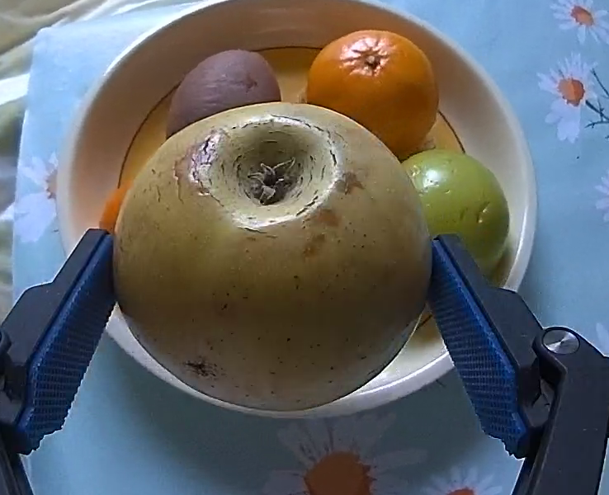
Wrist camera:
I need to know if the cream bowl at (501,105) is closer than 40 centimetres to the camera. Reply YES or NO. YES
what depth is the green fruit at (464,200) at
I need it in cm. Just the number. 17.2
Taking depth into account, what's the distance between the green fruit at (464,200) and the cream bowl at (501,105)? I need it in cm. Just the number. 7.1
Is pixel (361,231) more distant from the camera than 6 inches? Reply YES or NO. NO
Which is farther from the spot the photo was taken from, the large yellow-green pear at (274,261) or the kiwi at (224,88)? kiwi
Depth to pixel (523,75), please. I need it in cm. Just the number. 26.6
